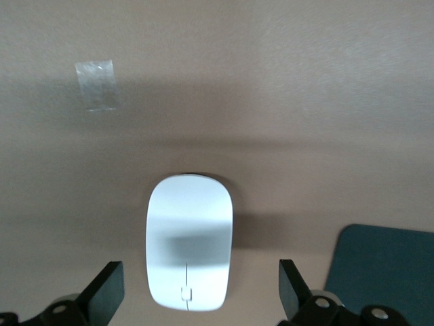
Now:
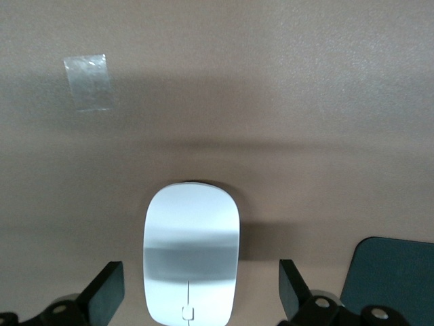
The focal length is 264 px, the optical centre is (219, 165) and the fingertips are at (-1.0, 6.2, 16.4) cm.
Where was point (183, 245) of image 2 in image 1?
[182, 232]
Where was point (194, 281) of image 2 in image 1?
[192, 265]
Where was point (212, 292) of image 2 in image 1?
[208, 274]
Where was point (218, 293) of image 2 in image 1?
[213, 275]
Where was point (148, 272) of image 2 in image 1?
[150, 257]
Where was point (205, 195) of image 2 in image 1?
[201, 186]
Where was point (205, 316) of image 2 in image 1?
[203, 297]
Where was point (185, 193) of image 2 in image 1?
[184, 184]
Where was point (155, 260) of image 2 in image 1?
[156, 247]
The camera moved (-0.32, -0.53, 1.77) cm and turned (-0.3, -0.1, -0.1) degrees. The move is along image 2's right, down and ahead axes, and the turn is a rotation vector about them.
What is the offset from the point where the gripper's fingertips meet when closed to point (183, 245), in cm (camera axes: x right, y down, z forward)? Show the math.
Same point in image 1: (182, 232)
Lens distortion: small
With the camera's turn undone = (182, 232) rotated by (0.3, 0.1, 0.1) degrees = (182, 230)
Shift in y = 230 - 245 = -15 px
Pixels from centre = 230 - 165 = 65 px
Depth = (focal length * move down - pixels from centre * move ahead) / shift = (264 * (-0.53) - 65 * 1.77) / (-15) = (-139.92 - 115.05) / (-15) = -254.97 / (-15) = 17.0 cm
Right of the camera = (x - centre x) * depth / focal length = (183 - 219) * 17.0 / 264 = -2.3 cm
Down from the camera = (y - centre y) * depth / focal length = (245 - 165) * 17.0 / 264 = 5.2 cm
Offset = (right, down, depth) - fingertips = (-2.3, 5.2, 17.0) - (-1.0, 6.2, 16.4) = (-1.3, -1.0, 0.6) cm
If I closed now, would that point be between the fingertips? maybe
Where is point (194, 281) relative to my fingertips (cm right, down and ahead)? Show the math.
Same point in image 1: (192, 265)
Lens distortion: small
With the camera's turn undone = (192, 265) rotated by (0.3, 0.1, 0.1) degrees = (192, 263)
Shift in y = 263 - 281 = -18 px
Pixels from centre = 263 - 165 = 98 px
Depth = (focal length * move down - pixels from centre * move ahead) / shift = (264 * (-0.53) - 98 * 1.77) / (-18) = (-139.92 - 173.46) / (-18) = -313.38 / (-18) = 17.4 cm
Right of the camera = (x - centre x) * depth / focal length = (194 - 219) * 17.4 / 264 = -1.6 cm
Down from the camera = (y - centre y) * depth / focal length = (281 - 165) * 17.4 / 264 = 7.6 cm
Offset = (right, down, depth) - fingertips = (-1.6, 7.6, 17.4) - (-1.0, 6.2, 16.4) = (-0.6, 1.4, 1.0) cm
If I closed now, would that point be between the fingertips? maybe
